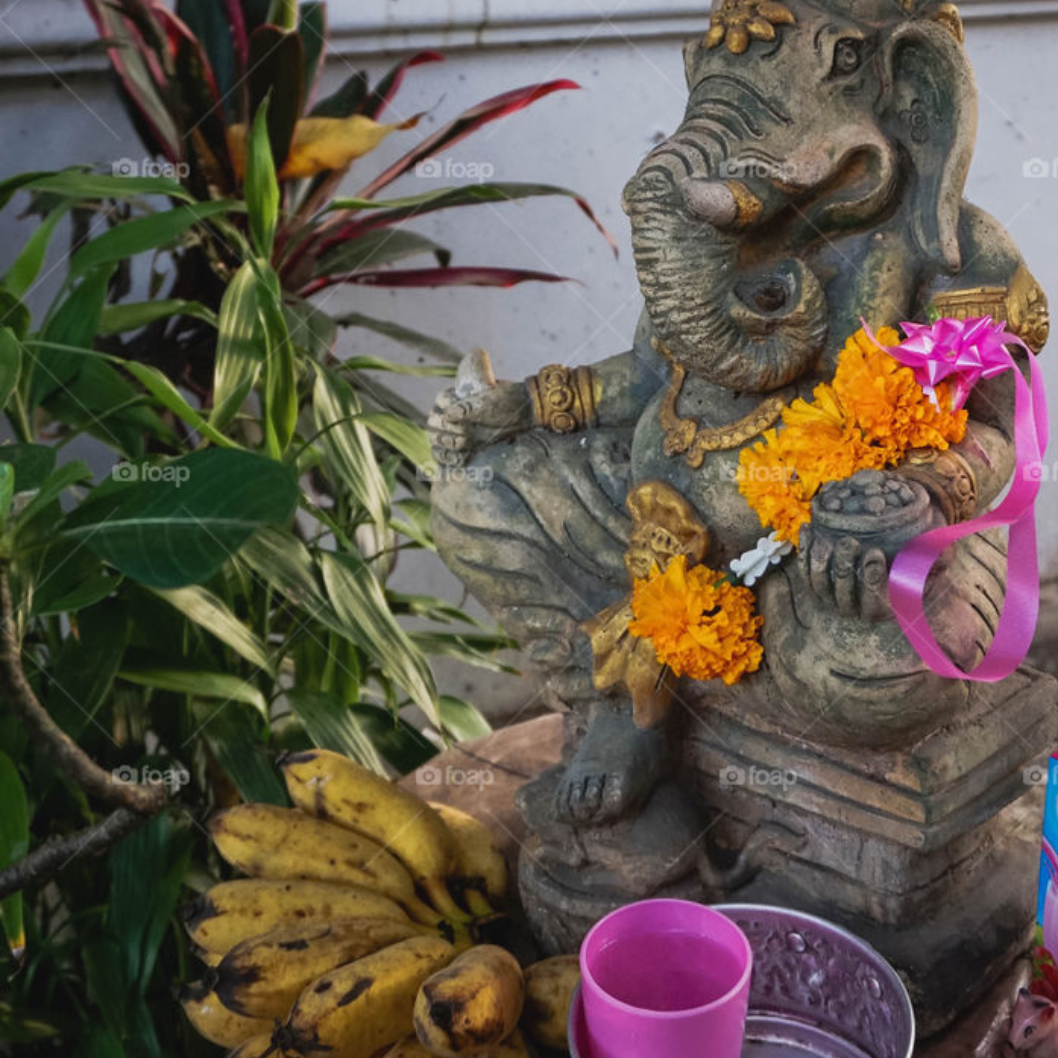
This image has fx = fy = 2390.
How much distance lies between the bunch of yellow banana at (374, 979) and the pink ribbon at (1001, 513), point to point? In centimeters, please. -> Estimated: 31.3 cm.
